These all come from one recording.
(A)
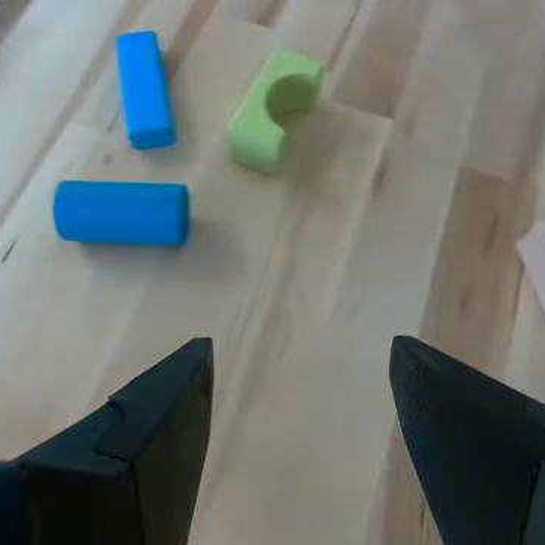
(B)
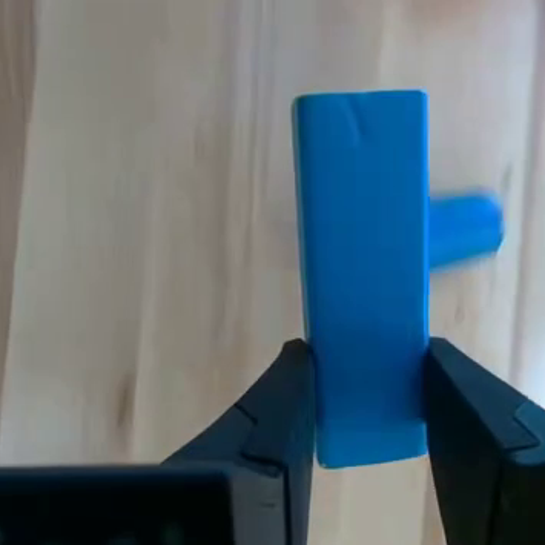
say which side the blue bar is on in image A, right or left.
Left
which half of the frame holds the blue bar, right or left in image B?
Right
